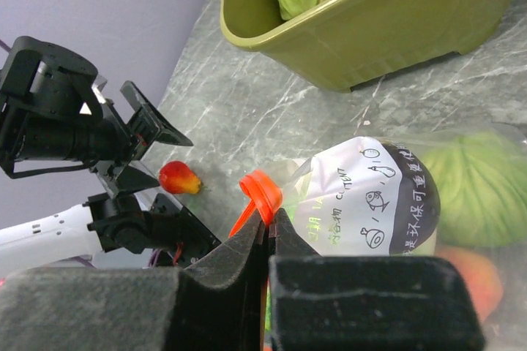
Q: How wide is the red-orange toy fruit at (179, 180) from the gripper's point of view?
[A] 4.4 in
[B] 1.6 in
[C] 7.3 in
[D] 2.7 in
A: [D]
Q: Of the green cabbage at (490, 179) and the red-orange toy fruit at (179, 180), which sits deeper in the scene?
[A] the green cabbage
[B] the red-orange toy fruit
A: [B]
